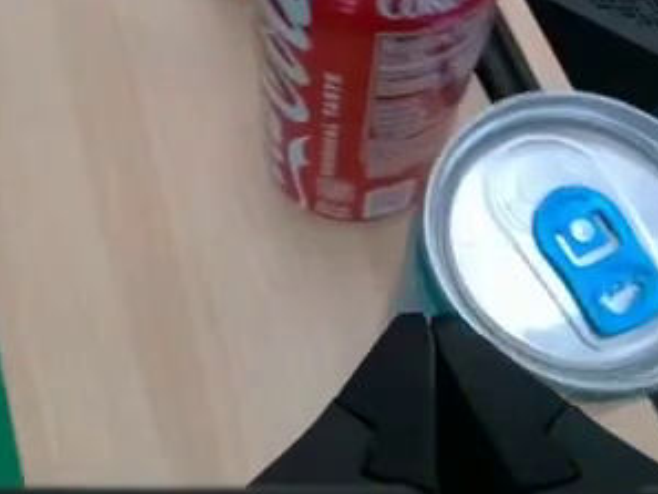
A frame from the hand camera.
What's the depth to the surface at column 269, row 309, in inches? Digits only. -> 9.8
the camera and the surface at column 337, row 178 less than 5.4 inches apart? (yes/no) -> No
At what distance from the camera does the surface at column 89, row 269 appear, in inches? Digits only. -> 9.9
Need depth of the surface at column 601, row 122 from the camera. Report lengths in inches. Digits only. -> 5.3
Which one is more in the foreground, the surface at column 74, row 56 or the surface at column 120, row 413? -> surface at column 120, row 413
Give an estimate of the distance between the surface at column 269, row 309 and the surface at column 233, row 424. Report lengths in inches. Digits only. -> 1.6
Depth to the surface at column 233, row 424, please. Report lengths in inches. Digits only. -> 9.3
